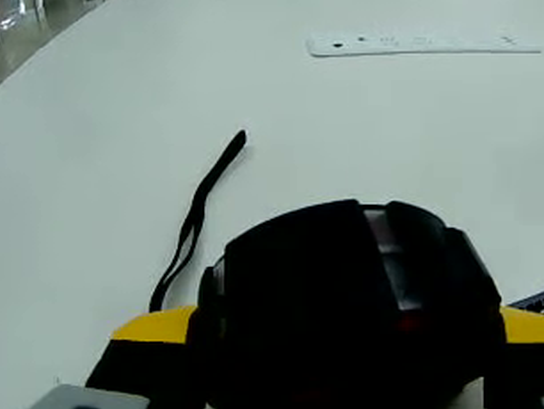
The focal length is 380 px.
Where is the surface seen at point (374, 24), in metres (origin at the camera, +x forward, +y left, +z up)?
(0.434, -0.129, 0.237)

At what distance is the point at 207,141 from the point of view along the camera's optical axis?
10.29 inches

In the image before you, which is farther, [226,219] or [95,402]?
[226,219]

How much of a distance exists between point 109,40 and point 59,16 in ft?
15.00

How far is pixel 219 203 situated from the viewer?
0.705 feet

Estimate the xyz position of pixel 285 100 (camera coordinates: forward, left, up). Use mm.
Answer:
(296, -10, 84)

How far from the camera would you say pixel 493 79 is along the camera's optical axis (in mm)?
300

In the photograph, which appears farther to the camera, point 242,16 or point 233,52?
point 242,16

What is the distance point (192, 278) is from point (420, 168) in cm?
14.9

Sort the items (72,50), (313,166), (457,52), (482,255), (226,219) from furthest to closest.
(72,50), (457,52), (313,166), (226,219), (482,255)

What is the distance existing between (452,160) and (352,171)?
67 millimetres

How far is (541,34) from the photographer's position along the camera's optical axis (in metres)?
0.40

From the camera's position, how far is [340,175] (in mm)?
222

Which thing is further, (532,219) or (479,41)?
(479,41)

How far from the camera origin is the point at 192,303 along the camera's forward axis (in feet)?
0.55

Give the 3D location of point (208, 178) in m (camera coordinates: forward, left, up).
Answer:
(0.221, 0.038, 0.014)

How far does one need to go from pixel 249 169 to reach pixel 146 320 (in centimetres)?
14.6

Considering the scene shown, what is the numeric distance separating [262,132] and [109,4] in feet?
2.32

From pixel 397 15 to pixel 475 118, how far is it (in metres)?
0.29

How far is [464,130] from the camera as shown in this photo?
24.1 centimetres

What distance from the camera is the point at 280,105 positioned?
289mm

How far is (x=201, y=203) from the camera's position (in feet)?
0.69

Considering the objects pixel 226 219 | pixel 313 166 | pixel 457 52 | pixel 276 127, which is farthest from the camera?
pixel 457 52
